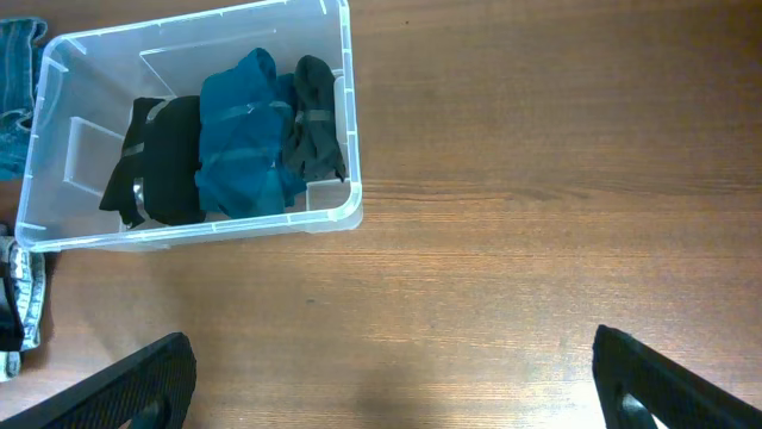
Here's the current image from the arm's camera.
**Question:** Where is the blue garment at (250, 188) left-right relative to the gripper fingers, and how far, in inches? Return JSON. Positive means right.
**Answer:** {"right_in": -6.4}

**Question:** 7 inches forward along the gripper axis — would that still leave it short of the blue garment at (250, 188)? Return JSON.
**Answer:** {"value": true}

